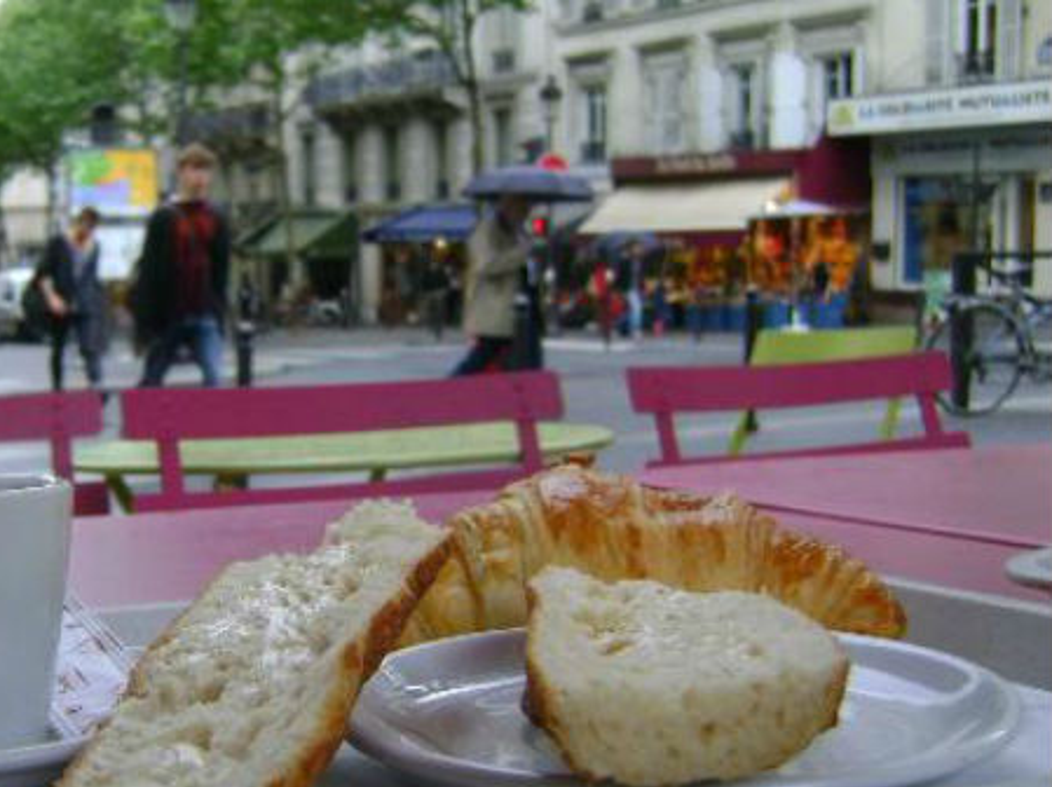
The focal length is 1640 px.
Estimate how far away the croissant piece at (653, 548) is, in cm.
100.3
